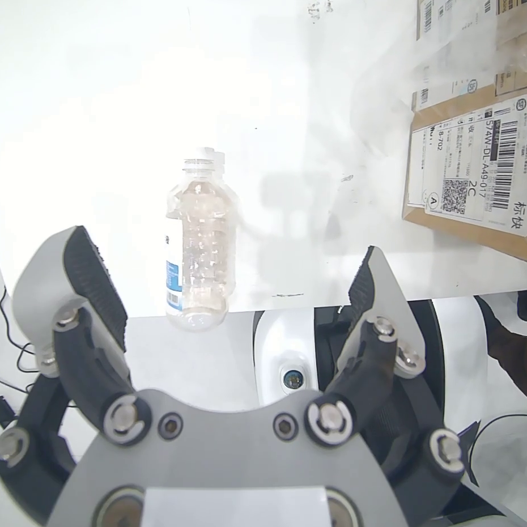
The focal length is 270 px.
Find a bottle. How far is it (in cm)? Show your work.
Position in the image: (199, 213)
Endpoints: (196, 330), (200, 148)
Span in the image = √((200 − 196)² + (330 − 148)²) = 182 px
Physical span ≈ 18.9 cm
Distance = focal length × physical span ÷ span in the image = 270 × 18.9 ÷ 182 = 28.0 cm
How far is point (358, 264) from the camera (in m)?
0.305
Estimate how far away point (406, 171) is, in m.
0.279
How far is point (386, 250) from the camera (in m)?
0.299
